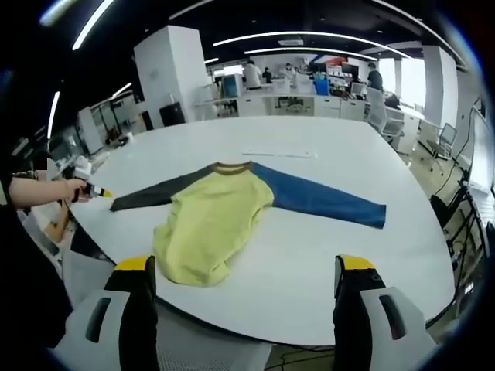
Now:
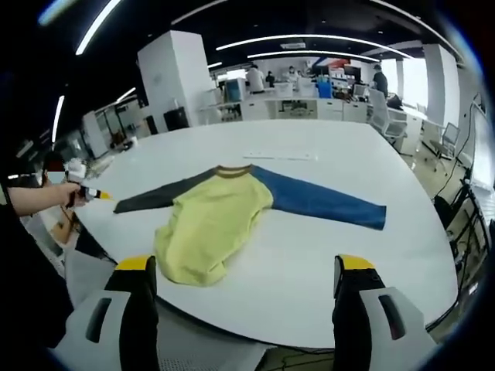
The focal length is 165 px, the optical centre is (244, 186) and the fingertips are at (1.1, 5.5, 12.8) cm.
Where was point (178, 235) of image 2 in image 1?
[178, 233]
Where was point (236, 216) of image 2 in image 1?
[236, 214]
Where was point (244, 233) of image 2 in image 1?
[246, 231]
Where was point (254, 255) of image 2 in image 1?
[256, 254]
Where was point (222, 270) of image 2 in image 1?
[224, 270]
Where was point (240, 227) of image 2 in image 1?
[242, 225]
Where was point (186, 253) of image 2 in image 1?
[187, 252]
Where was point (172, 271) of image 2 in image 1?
[173, 271]
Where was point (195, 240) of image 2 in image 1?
[195, 239]
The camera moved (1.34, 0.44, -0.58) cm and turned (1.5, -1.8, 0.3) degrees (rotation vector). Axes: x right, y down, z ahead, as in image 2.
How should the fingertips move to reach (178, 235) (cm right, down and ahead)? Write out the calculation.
In image 1: (178, 233)
Lens distortion: small
With the camera's turn undone = (178, 233) rotated by (-1.5, 1.8, -0.3) degrees = (184, 237)
Disparity in x = 184 − 178 = 6 px, too small to triangulate
Estimated depth ≈ 33.7 cm
Right of the camera ≈ -14.9 cm
Down from the camera ≈ 11.0 cm
From the fingertips = (right, down, depth) − fingertips = (-14.9, 11.0, 33.7) − (1.1, 5.5, 12.8) = (-16.0, 5.5, 20.9) cm
Between the fingers? no
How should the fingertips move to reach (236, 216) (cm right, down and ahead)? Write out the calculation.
In image 1: (236, 214)
Lens distortion: small
With the camera's turn undone = (236, 214) rotated by (-1.5, 1.8, -0.3) degrees = (241, 218)
Disparity in x = 241 − 236 = 5 px, too small to triangulate
Estimated depth ≈ 38.7 cm
Right of the camera ≈ -2.0 cm
Down from the camera ≈ 7.2 cm
From the fingertips = (right, down, depth) − fingertips = (-2.0, 7.2, 38.7) − (1.1, 5.5, 12.8) = (-3.1, 1.7, 25.9) cm
Between the fingers? no
